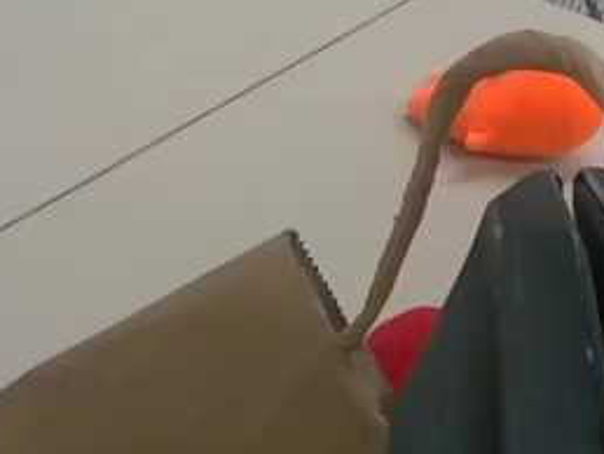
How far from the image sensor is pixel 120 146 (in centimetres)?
48.7

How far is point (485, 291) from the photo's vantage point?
7.1cm

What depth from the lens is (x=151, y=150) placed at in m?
0.486

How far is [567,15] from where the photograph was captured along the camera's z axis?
713 mm
